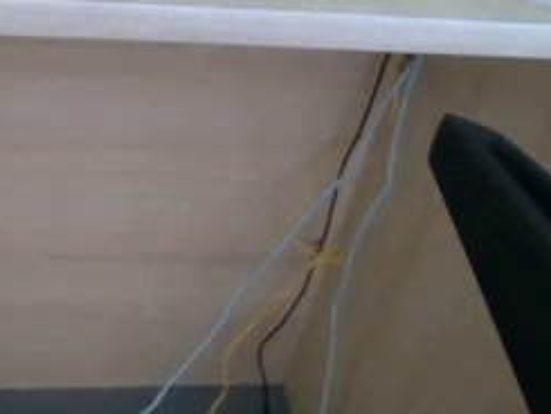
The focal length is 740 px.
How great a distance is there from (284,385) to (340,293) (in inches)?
11.29

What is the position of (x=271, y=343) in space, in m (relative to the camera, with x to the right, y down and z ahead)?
(-0.014, 0.234, 1.299)

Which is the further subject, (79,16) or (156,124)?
(156,124)

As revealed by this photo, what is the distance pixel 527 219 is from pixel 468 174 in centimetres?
1.9

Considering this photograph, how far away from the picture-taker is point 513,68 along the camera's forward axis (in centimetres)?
80.9

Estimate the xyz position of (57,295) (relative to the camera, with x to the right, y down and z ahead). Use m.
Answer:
(-0.345, 0.145, 1.132)

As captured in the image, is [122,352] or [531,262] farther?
[122,352]

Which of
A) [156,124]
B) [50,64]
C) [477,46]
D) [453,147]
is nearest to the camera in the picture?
[453,147]

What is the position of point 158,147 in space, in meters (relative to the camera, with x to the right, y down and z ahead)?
(-0.159, -0.079, 0.986)

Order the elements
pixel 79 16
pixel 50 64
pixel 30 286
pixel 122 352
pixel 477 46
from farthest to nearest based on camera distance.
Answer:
pixel 122 352, pixel 30 286, pixel 50 64, pixel 477 46, pixel 79 16

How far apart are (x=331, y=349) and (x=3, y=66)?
67.2cm

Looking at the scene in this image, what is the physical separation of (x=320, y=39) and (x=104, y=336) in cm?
95.5

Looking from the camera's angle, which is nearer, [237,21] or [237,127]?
[237,21]

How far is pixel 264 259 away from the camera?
3.860ft

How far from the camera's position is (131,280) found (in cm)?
114.4

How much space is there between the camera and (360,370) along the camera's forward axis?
111.9cm

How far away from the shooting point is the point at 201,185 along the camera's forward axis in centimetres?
104.6

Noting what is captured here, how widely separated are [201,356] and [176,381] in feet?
0.247

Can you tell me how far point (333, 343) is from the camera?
1195 millimetres

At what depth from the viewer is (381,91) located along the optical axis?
3.266ft

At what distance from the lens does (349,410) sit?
1.160 m

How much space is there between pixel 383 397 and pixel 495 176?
989 millimetres

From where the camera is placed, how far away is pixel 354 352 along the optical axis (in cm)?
113.7
